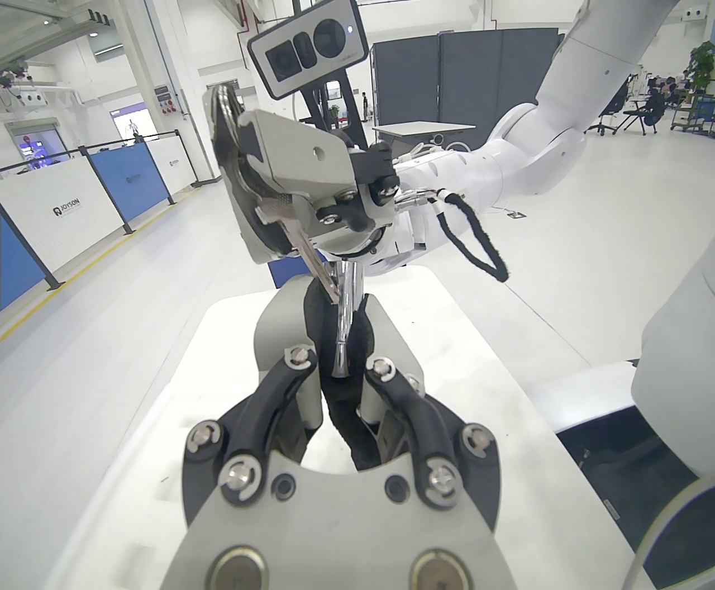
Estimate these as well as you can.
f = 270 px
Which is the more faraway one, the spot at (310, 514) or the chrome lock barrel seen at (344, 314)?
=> The chrome lock barrel seen at (344, 314)
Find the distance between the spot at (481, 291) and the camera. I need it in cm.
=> ~158.7 cm
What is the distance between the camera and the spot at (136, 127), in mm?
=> ~4625 mm
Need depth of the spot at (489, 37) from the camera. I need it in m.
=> ~2.989 m
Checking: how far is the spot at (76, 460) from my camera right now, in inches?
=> ~40.5 in
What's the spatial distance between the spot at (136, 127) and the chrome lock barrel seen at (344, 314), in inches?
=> ~263.3 in
